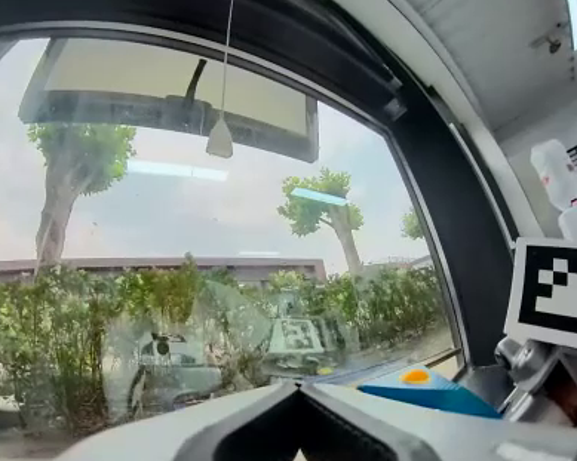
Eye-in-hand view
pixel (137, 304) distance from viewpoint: 18 cm
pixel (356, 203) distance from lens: 38 cm
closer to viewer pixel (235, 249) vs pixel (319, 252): Pixel (235, 249)
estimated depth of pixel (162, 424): 5 cm
